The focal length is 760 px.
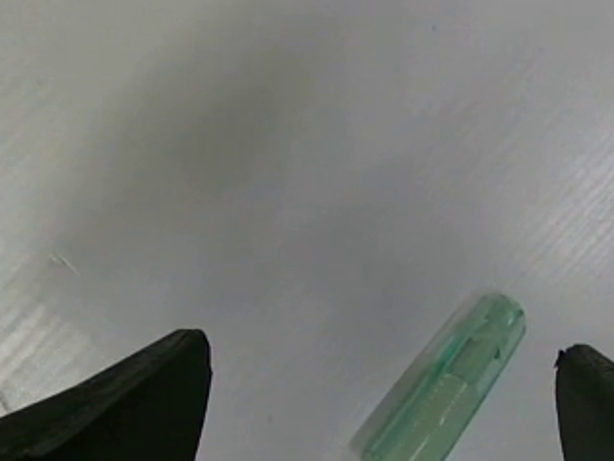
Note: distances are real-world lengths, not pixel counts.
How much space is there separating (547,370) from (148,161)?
0.565 feet

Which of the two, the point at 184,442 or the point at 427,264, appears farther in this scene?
the point at 427,264

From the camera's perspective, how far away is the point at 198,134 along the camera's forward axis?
26.9cm

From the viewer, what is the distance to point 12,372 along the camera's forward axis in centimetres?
26.1

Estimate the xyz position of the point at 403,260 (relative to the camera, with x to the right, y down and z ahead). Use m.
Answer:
(0.037, 0.011, 0.284)

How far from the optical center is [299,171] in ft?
0.904

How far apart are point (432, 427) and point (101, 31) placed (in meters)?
0.179

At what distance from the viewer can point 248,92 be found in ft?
0.890

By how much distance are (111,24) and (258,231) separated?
3.27 inches

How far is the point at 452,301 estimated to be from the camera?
11.33 inches

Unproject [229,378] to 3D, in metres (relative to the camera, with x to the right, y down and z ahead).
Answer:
(-0.027, 0.053, 0.274)

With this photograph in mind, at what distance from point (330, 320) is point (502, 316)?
6.7 cm

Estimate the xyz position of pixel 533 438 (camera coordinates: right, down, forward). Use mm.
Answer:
(92, 85, 297)

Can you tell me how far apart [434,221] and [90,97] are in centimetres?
12.7

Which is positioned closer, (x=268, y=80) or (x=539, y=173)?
(x=268, y=80)

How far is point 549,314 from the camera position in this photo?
0.296 m

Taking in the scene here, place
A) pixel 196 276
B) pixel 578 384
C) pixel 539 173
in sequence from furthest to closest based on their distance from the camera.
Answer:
pixel 539 173 → pixel 196 276 → pixel 578 384

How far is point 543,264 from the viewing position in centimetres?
29.5

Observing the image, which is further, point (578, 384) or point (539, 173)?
point (539, 173)

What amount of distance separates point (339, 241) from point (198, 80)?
7.4cm

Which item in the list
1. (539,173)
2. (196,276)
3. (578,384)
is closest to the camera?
(578,384)

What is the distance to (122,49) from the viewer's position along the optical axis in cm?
26.4

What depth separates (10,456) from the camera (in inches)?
3.52
